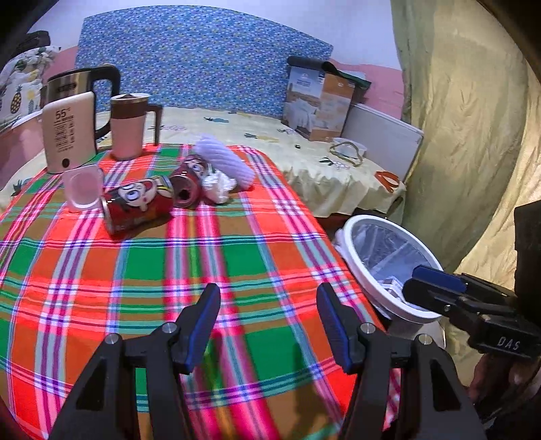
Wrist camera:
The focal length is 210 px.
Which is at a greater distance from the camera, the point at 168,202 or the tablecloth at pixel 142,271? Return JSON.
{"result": "point at 168,202"}
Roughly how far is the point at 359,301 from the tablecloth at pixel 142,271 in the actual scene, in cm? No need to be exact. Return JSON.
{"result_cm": 23}
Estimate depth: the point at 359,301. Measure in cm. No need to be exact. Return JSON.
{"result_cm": 21}
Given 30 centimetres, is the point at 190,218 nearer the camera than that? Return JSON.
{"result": true}
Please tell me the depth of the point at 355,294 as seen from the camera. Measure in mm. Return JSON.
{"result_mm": 217}
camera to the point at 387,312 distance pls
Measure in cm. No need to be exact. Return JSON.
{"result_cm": 22}
